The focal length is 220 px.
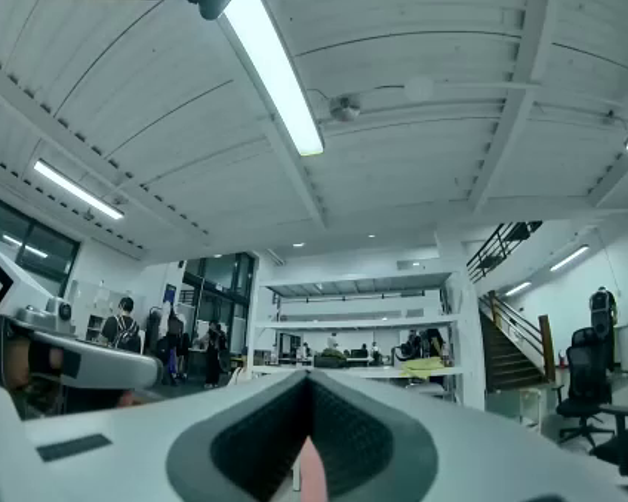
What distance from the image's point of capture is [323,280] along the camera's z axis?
208.1 cm

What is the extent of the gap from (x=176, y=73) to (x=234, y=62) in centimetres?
50.1

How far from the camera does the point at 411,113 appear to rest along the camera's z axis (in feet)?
5.134

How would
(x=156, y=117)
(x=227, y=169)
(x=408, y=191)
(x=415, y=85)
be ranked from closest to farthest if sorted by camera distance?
1. (x=415, y=85)
2. (x=156, y=117)
3. (x=227, y=169)
4. (x=408, y=191)

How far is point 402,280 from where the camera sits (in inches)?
80.74

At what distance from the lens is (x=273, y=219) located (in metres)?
2.947

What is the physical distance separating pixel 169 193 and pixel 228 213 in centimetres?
78.0

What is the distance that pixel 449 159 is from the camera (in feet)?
6.392

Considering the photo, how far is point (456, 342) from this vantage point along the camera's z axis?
184.9cm

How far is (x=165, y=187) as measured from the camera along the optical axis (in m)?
2.286

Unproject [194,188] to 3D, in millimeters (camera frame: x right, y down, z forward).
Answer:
(-1359, -725, 2353)

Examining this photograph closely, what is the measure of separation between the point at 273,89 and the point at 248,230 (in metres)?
2.278

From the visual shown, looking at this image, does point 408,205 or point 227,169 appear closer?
point 227,169

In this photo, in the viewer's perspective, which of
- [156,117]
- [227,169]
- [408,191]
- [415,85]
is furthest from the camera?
[408,191]

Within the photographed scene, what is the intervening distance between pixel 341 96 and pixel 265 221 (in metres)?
1.986

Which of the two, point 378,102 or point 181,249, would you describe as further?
point 181,249

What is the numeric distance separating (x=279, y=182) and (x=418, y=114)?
57.60 inches

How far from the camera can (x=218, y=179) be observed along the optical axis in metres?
2.242

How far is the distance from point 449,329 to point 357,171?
187.5 centimetres

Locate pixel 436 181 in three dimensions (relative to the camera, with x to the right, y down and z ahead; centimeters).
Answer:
(134.3, -78.1, 225.2)

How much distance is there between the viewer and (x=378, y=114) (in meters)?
1.610

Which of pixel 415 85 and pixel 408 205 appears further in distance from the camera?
pixel 408 205

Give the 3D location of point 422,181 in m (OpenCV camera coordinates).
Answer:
(1.185, -0.771, 2.266)
